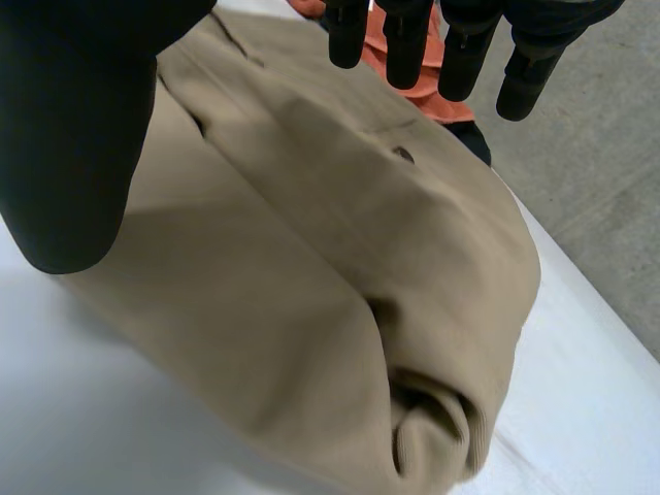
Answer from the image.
Would you say the spot at [383, 50] or the spot at [480, 120] is farther from the camera? Answer: spot at [480, 120]
What distance separates the spot at [531, 436] from the spot at [579, 430]? [mm] Answer: 63
Distance of the spot at [525, 440] relative to the spot at [383, 50]? [mm] Answer: 464
How far does the spot at [656, 342] lie from the point of view of this shot? [mm] Answer: 549
How far away does the spot at [531, 436] sit from the point where this was shot? [mm] Answer: 212
Please compute the straight-line distance between the spot at [656, 342] and the spot at [653, 201]. [mm] Answer: 197
What's the depth of the spot at [525, 440] in this frame? [mm] Answer: 206
The spot at [653, 201] — depth? [mm] Answer: 572
